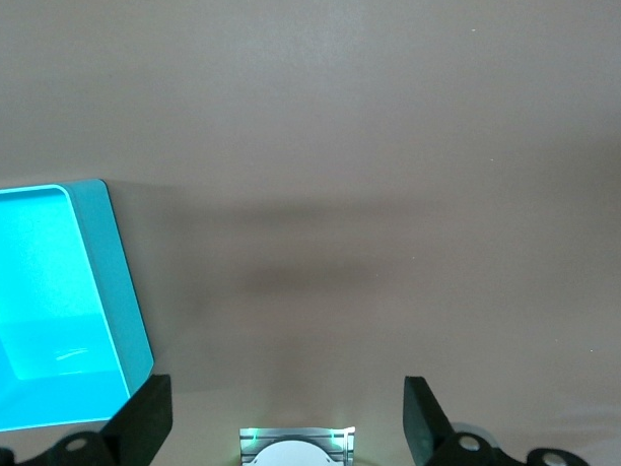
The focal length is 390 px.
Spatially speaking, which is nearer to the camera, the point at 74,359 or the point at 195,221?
the point at 195,221

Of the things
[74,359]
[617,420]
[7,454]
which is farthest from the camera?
[617,420]

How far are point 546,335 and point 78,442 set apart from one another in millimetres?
683

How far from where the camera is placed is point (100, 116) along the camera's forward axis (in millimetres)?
513

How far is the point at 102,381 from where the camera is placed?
605mm

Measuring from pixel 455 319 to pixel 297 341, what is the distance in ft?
0.811

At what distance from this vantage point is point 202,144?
525 mm

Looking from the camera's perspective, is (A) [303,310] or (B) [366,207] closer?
(B) [366,207]

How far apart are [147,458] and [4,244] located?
1.899 feet

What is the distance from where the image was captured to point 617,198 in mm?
551

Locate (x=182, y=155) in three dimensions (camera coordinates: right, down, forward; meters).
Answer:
(-0.172, -0.103, 0.529)

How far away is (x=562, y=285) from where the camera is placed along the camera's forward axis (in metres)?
0.590

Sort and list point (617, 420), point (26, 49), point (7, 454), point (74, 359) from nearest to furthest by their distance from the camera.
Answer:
point (7, 454)
point (26, 49)
point (74, 359)
point (617, 420)

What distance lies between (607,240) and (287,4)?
55.4 cm

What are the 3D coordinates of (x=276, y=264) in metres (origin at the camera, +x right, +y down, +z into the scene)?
(-0.050, 0.046, 0.576)

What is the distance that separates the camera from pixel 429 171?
0.538 m

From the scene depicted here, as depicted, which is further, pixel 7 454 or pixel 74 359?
pixel 74 359

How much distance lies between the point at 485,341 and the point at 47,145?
2.293 ft

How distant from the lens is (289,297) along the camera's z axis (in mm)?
593

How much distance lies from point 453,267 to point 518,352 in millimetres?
193

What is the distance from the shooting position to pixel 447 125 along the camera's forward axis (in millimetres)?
520

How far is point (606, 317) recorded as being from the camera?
60.7 cm

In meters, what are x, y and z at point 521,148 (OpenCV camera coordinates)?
(0.286, -0.114, 0.529)
